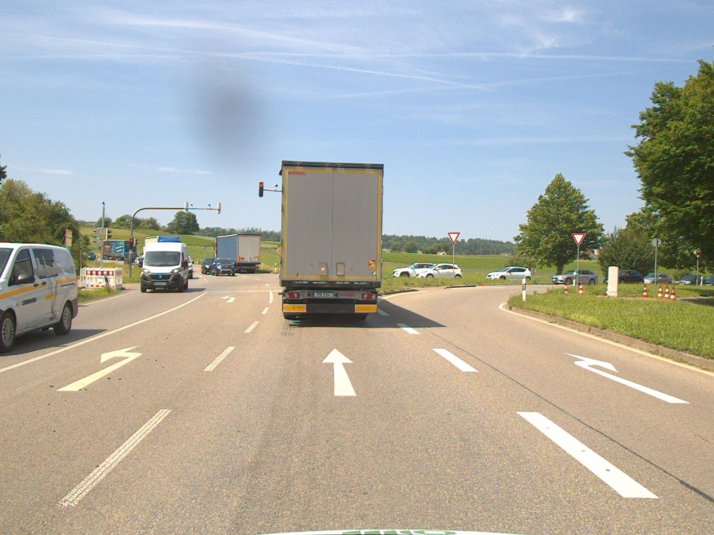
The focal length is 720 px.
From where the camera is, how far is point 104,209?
3902cm

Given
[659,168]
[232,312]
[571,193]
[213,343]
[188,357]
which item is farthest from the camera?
[571,193]

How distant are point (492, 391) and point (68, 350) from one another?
24.9ft

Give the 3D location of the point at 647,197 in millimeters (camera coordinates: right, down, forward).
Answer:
(13817, -3177, 34173)

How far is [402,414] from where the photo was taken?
769 cm

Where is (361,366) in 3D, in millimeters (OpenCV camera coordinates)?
(65, 1458, 11110)

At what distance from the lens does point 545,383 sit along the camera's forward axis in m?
9.93

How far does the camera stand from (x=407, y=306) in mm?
27630

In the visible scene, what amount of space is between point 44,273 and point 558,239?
64805 mm

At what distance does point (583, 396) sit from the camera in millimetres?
8908

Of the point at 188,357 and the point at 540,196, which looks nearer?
the point at 188,357

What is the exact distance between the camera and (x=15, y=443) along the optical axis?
6015mm

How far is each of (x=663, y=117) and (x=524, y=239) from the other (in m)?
43.4

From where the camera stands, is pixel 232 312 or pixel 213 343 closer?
pixel 213 343

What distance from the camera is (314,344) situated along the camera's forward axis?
14.1m

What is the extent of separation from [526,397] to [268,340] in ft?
23.3

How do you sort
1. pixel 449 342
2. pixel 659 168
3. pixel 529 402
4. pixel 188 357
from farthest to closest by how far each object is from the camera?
pixel 659 168 → pixel 449 342 → pixel 188 357 → pixel 529 402

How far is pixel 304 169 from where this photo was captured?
17.6 meters

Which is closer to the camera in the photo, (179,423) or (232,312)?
(179,423)

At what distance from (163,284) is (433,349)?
25325 mm

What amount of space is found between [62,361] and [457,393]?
6169 millimetres

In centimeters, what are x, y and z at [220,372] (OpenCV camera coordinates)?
(-195, 144, 1030)

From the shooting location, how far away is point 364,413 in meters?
7.55
